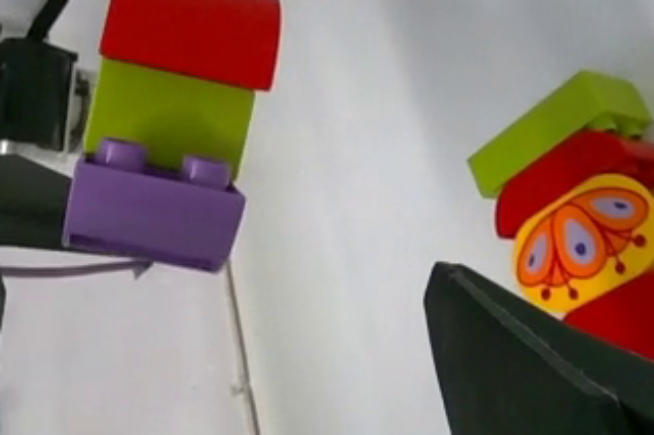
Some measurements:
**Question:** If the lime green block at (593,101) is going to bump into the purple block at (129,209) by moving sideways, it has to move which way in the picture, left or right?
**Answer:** left

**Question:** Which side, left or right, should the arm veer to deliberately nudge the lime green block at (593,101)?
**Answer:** right

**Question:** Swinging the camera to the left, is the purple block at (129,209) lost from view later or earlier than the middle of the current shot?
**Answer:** later

